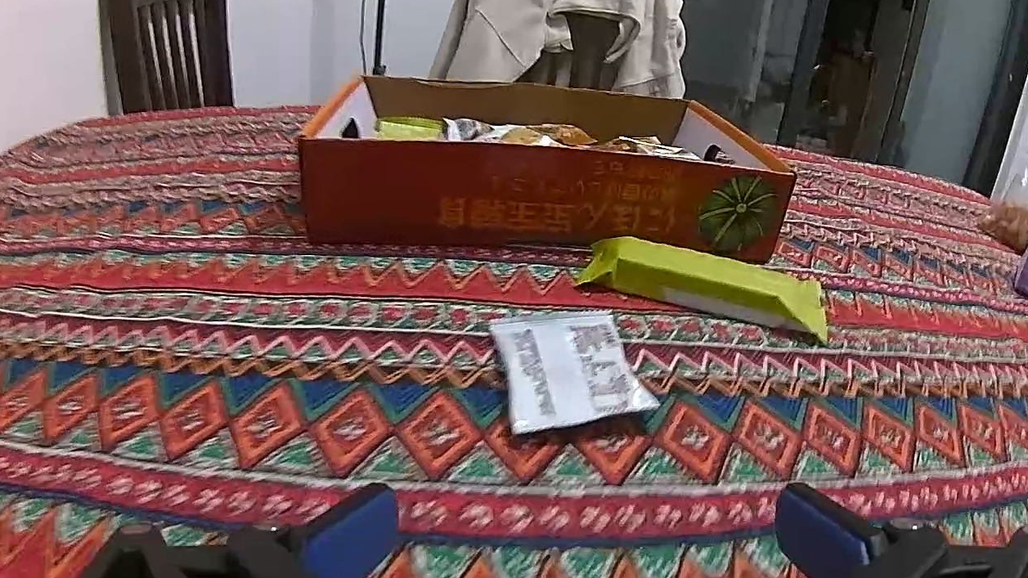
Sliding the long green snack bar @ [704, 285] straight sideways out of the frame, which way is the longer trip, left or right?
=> left
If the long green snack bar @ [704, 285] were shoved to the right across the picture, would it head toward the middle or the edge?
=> the edge
